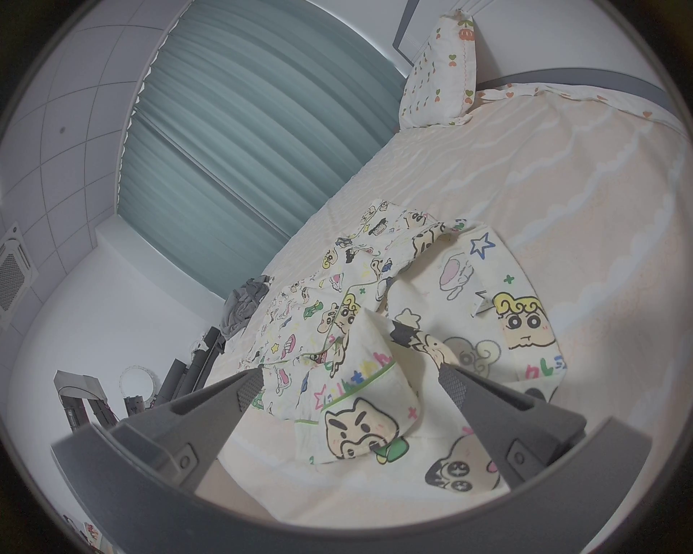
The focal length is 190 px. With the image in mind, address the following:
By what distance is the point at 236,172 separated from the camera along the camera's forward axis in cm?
138.8

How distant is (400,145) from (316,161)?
0.921 metres

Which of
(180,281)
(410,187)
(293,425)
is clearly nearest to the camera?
(293,425)

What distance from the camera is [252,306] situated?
86.3 centimetres

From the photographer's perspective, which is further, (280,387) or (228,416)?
(280,387)

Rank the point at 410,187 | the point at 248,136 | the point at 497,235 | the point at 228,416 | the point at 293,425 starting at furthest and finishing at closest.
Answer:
the point at 248,136
the point at 410,187
the point at 293,425
the point at 497,235
the point at 228,416

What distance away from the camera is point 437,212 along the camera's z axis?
228 millimetres

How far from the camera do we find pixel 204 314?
7.207ft

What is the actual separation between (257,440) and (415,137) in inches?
37.93

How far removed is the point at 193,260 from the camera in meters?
2.017

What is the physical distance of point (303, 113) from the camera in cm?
111.4

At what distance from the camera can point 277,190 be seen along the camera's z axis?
4.940ft

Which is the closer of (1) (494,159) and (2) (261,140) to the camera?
(1) (494,159)

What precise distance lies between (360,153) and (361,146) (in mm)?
52

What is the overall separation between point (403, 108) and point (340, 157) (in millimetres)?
702

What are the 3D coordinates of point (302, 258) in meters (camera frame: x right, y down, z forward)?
(-0.168, -0.073, 0.705)

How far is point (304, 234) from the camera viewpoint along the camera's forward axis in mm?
1061

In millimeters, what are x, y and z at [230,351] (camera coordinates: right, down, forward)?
(-529, 338, 735)

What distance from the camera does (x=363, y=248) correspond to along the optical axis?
0.318m

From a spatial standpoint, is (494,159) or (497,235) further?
(494,159)

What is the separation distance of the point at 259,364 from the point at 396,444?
378 mm

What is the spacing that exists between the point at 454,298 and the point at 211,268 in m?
2.676

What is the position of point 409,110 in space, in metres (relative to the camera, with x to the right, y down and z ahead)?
(0.289, -0.761, 0.651)
